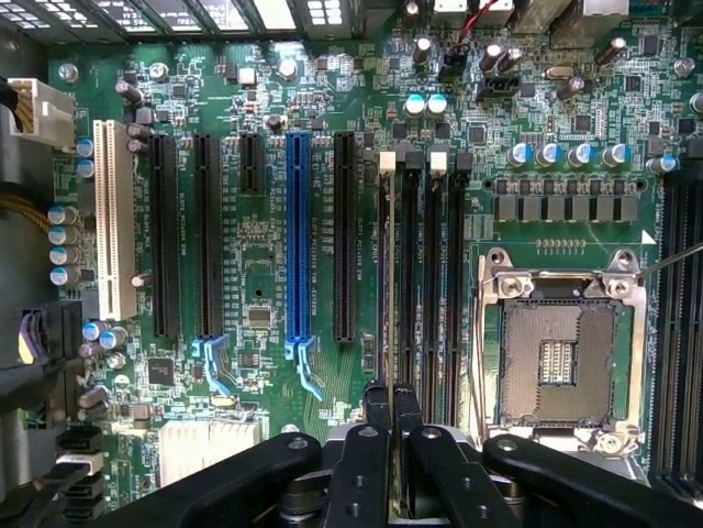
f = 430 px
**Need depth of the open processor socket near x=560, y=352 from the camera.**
Roughly 19.3 cm.

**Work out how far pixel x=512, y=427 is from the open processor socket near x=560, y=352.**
Roughly 4.0 cm.

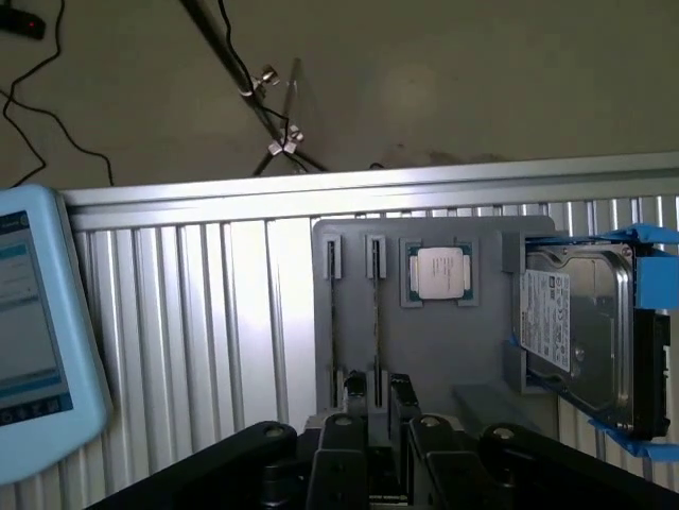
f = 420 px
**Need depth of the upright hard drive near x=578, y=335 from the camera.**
Roughly 24.8 cm.

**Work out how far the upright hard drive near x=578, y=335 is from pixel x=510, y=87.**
Roughly 115.4 cm.

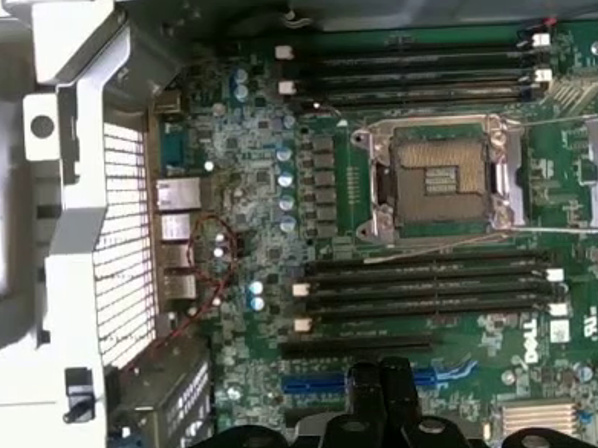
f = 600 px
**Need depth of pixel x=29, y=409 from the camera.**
Roughly 39.3 cm.

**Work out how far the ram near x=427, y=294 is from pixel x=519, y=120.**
Roughly 11.7 cm.

